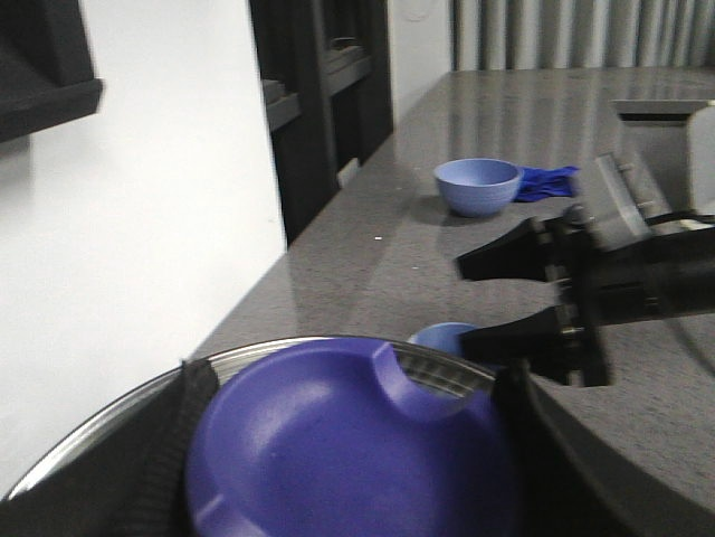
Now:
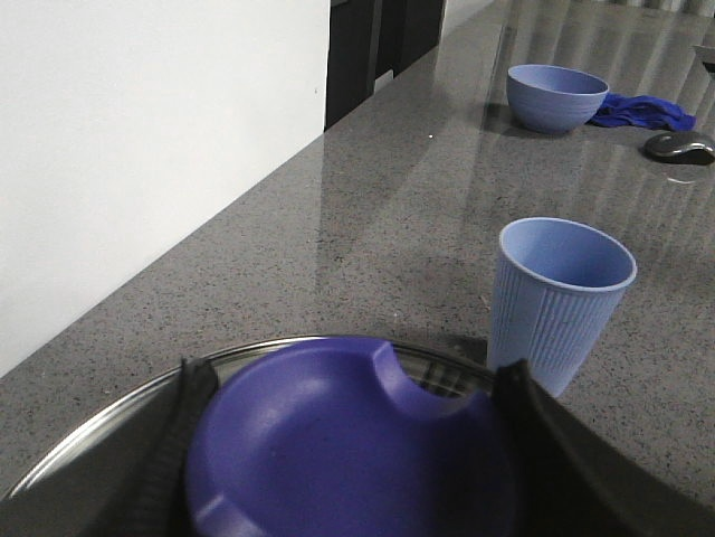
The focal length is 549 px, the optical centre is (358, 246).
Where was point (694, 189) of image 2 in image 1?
hidden
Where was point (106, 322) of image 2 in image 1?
hidden
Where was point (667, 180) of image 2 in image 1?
hidden
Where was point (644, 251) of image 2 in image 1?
hidden
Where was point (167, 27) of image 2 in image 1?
[136, 220]
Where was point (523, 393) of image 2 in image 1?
on the gripper
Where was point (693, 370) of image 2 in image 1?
[597, 423]
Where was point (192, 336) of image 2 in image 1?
hidden
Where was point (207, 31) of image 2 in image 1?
[169, 211]
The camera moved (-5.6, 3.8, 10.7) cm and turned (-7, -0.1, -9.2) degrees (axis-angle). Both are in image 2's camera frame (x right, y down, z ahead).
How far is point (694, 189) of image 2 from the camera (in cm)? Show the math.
Same point in image 1: hidden, so can't triangulate
Depth ≈ 69.9 cm
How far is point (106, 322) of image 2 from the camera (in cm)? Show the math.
Same point in image 1: hidden, so can't triangulate
Depth ≈ 38.7 cm
